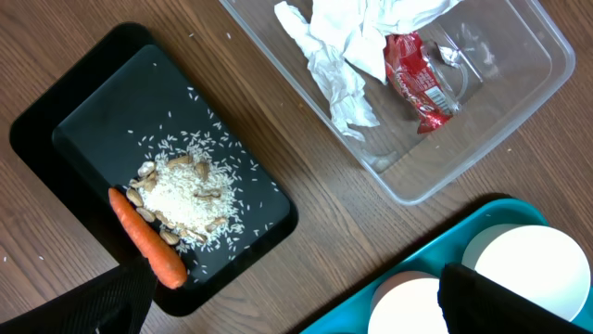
The lateral move that lines the hand up with the red wrapper is 12 cm right.
To center on the carrot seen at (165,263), the arm must translate left.
To line the gripper up with the black tray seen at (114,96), it needs to move 20 cm left.
Going by the hand-eye camera, the hand must shift toward the red wrapper up.
In the pointing direction, the distance still to close between the jaws and the black tray is 26 cm.
For the fingertips to be even with the red wrapper, the arm must advance 25 cm.
